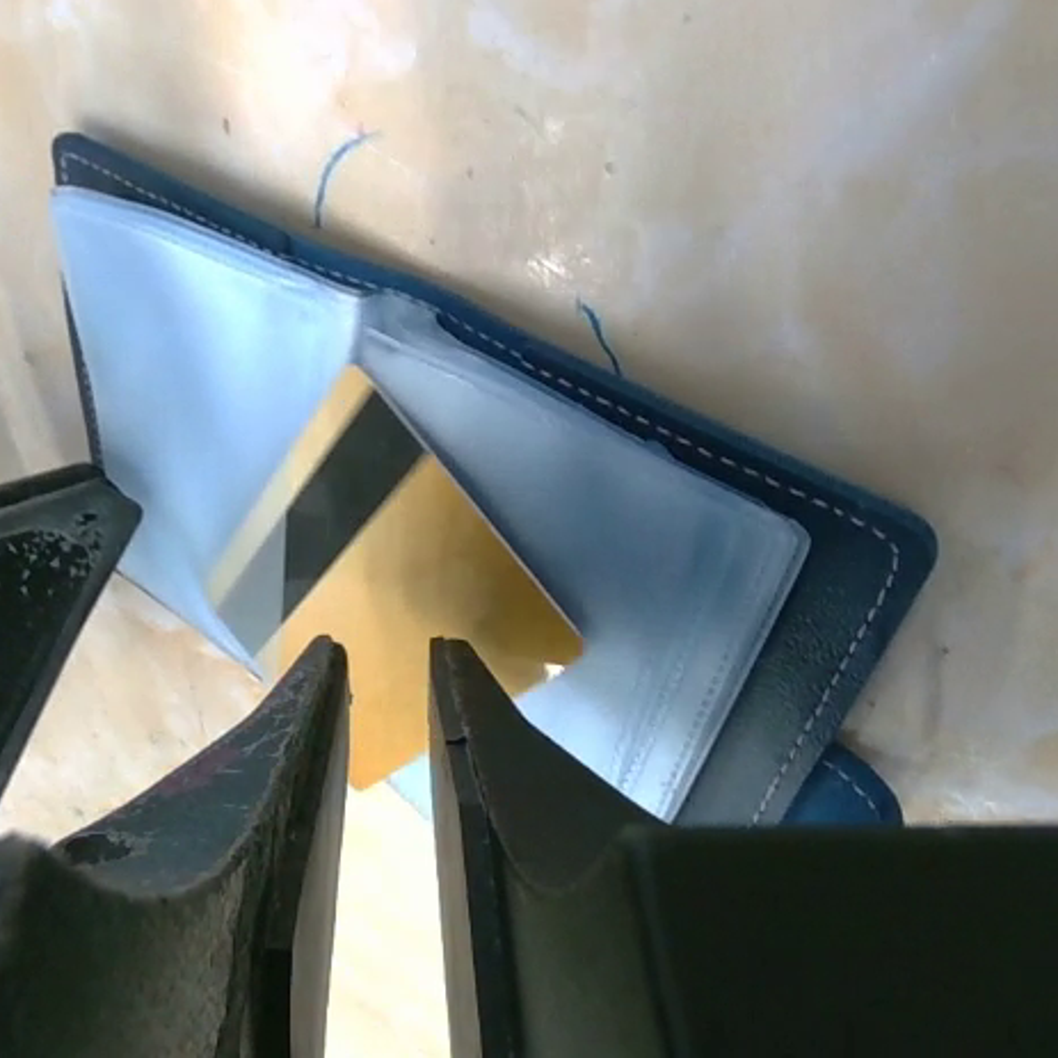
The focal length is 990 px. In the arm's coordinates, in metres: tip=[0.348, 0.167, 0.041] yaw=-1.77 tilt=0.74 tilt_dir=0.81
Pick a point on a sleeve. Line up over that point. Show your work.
Sleeve: pixel (638, 556)
Going straight down, the gripper lands at: (459, 601)
Error right in the image ~ 0.028 m
Error up in the image ~ 0.018 m
Image right, in the arm's axes = (cos(yaw), sin(yaw)) = (cos(-1.77), sin(-1.77)) = (-0.198, -0.980)
Image up, in the arm's axes = (-sin(yaw), cos(yaw)) = (0.980, -0.198)
Move = error right * image right + error up * image up = 0.028 * (-0.198, -0.980) + 0.018 * (0.980, -0.198) = (0.012, -0.031) m
New position = tip + move = (0.348, 0.167) + (0.012, -0.031) = (0.360, 0.136) m
Distance to move = sqrt(0.012**2 + (-0.031)**2) = 0.033 m
Lined up to begin with (within 0.02 m)? 0.033 >= 0.02, so no
